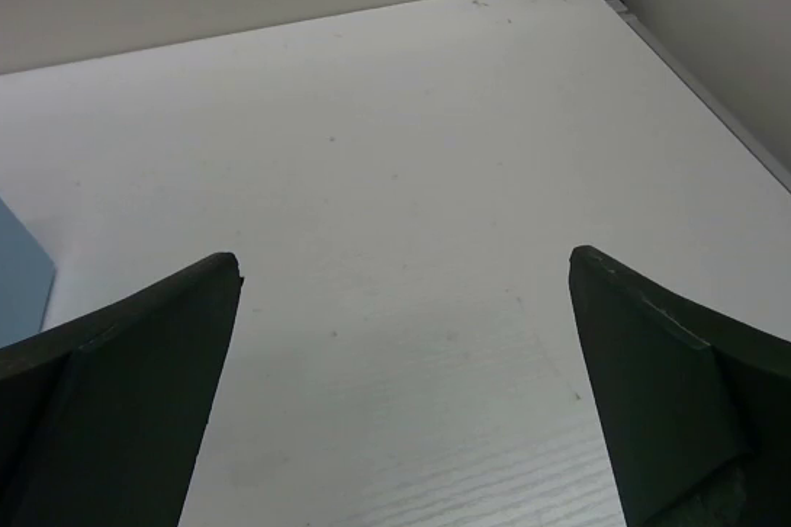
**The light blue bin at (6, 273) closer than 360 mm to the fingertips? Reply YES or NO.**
YES

